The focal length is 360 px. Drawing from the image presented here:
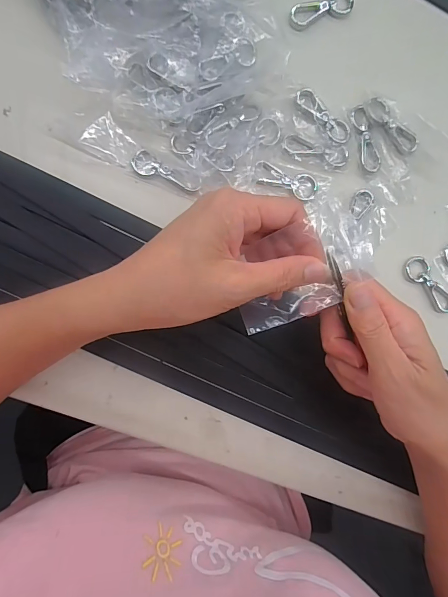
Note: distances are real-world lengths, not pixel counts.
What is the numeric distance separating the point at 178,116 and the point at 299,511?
1.491 feet

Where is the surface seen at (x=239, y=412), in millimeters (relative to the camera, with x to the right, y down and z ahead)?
(13, 94, 300)

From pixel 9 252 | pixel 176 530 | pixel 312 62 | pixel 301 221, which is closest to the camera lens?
pixel 301 221

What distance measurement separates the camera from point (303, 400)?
303 millimetres

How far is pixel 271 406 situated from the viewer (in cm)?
30.3

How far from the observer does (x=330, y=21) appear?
305mm

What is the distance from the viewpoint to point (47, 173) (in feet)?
0.92

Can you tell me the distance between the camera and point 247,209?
0.20m

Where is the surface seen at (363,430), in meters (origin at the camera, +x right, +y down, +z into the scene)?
(0.113, 0.108, 0.294)

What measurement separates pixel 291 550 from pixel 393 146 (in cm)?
33.1

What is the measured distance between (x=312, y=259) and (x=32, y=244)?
0.679ft

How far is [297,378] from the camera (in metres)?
0.30

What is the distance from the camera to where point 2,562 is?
7.42 inches

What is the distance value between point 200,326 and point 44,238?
0.445ft

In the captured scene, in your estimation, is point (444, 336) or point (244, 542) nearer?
point (244, 542)

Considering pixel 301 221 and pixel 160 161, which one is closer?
pixel 301 221

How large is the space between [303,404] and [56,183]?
0.27 metres

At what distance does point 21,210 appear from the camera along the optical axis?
0.28 meters

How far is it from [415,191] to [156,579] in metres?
0.34

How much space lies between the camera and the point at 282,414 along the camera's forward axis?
0.30 metres

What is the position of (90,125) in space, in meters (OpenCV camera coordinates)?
(-0.101, -0.131, 0.273)

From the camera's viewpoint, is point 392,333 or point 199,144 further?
point 199,144

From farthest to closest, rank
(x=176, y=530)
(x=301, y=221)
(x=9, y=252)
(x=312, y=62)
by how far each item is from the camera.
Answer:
(x=312, y=62), (x=9, y=252), (x=176, y=530), (x=301, y=221)
